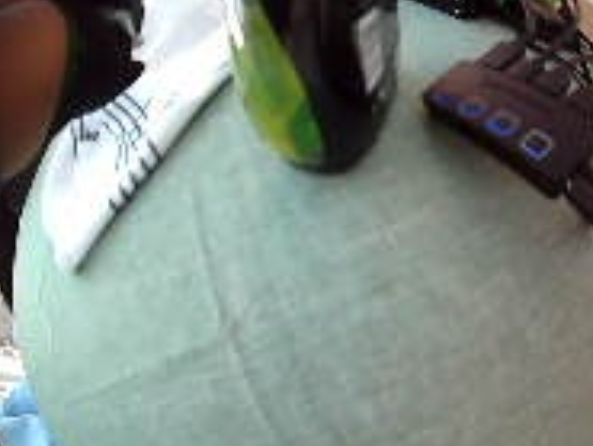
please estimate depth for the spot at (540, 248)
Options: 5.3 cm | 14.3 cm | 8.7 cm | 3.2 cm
8.7 cm
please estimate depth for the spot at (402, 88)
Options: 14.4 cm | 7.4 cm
14.4 cm
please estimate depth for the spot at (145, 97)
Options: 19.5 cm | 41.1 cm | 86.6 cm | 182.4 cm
19.5 cm
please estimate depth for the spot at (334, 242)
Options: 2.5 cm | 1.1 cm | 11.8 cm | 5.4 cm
11.8 cm
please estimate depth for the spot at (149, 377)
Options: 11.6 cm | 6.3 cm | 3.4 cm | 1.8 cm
11.6 cm
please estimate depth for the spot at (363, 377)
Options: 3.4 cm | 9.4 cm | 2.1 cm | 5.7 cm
9.4 cm
